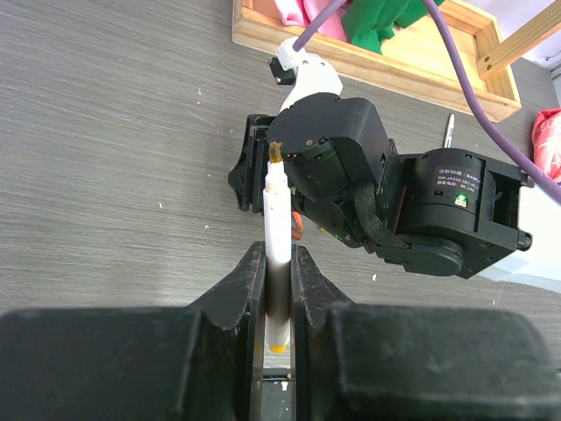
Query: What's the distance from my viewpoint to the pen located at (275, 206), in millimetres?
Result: 113 millimetres.
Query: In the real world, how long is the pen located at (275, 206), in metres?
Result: 0.078 metres.
